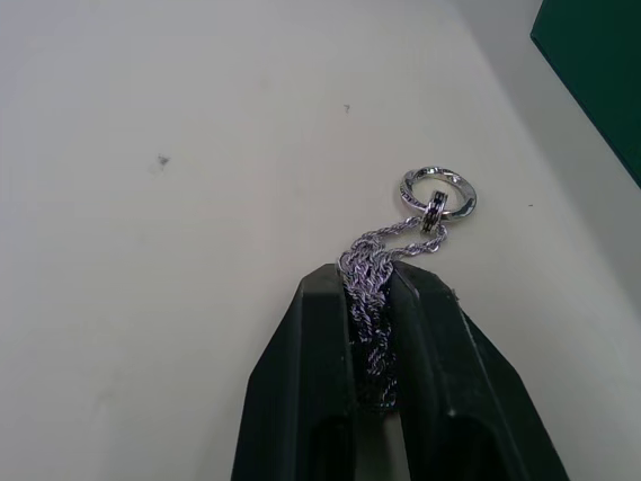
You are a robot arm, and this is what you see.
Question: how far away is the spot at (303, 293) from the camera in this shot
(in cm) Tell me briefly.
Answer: From where the picture was taken, the spot at (303, 293) is about 8.0cm away.

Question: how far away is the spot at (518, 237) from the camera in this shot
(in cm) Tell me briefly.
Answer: From where the picture was taken, the spot at (518, 237) is about 11.0cm away.

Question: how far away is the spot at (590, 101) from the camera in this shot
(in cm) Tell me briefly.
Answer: From where the picture was taken, the spot at (590, 101) is about 13.6cm away.

